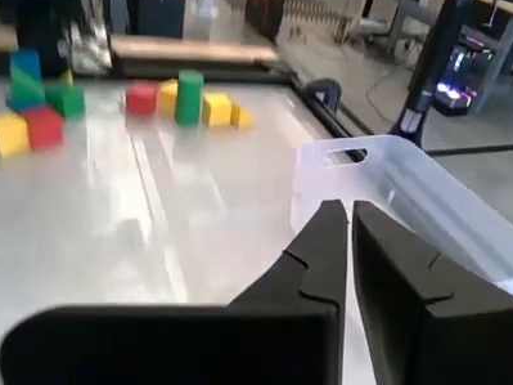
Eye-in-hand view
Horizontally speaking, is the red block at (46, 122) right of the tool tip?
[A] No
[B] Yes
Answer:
[A] No
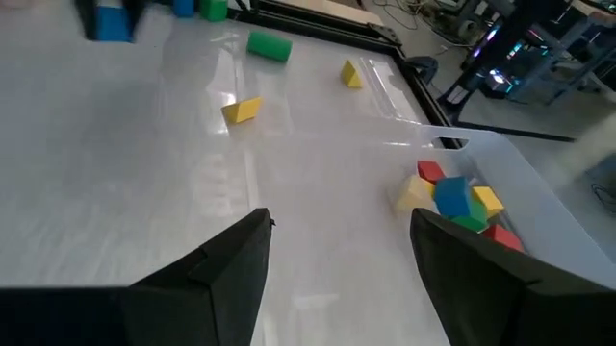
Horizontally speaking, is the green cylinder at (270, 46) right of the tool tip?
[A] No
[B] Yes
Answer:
[A] No
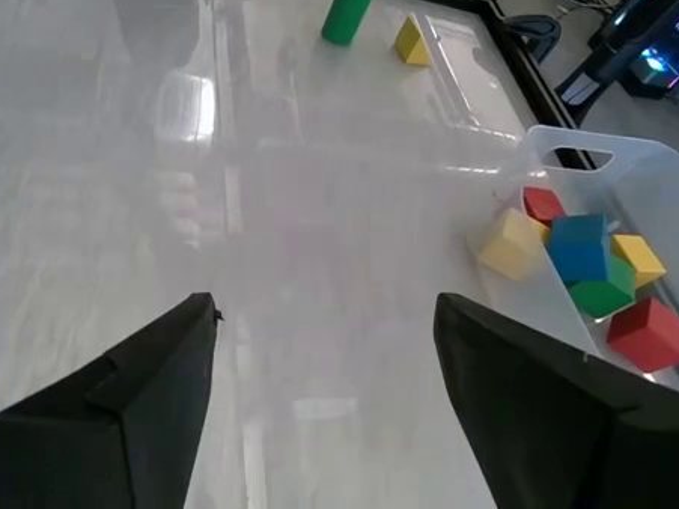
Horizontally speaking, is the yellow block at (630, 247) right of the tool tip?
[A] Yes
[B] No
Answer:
[A] Yes
